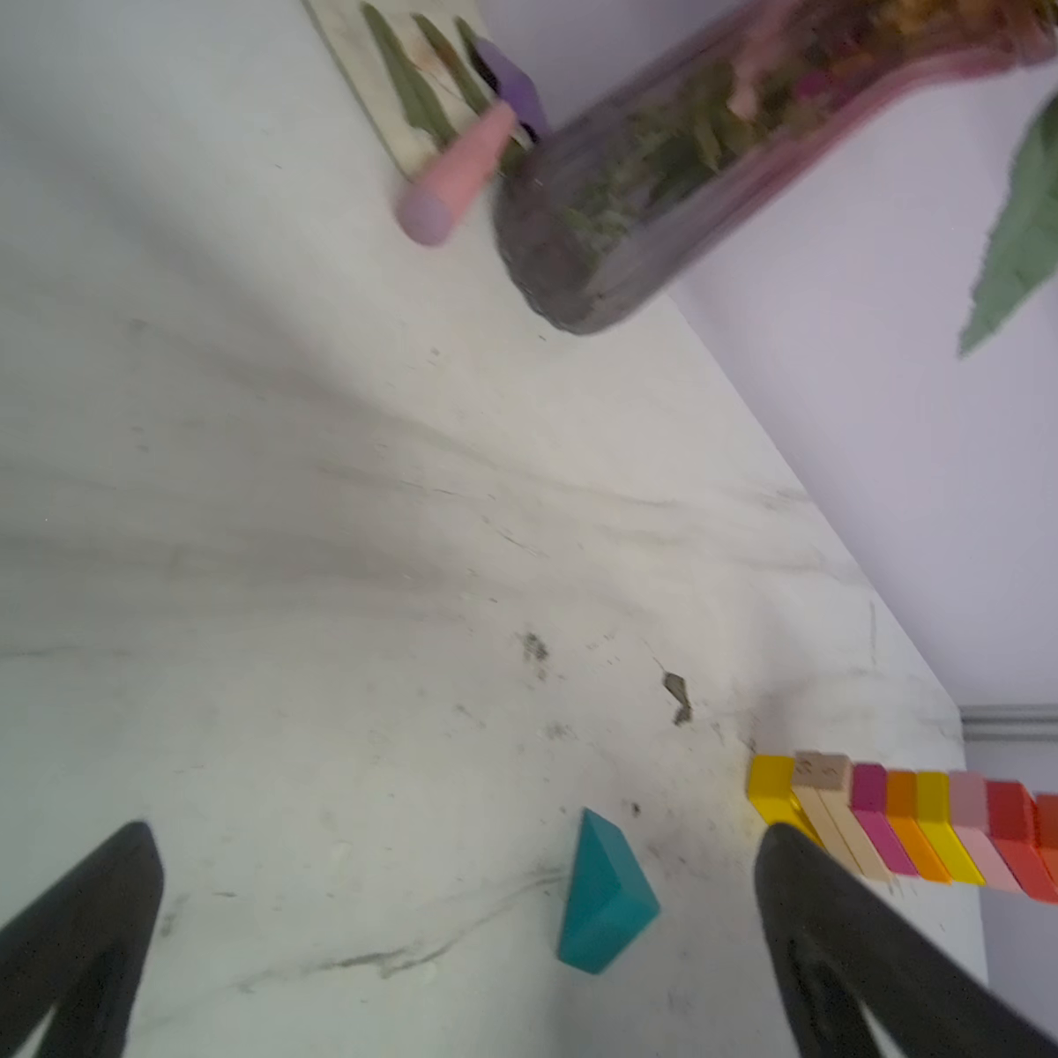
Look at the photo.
1. How far from the pink block at (864, 777) is the teal triangular wooden block at (612, 901)? Answer in millimetres. No need to be exact. Format: JSON
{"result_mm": 192}
2. the teal triangular wooden block at (612, 901) how wide
Answer in millimetres. No need to be exact. Format: JSON
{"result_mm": 38}
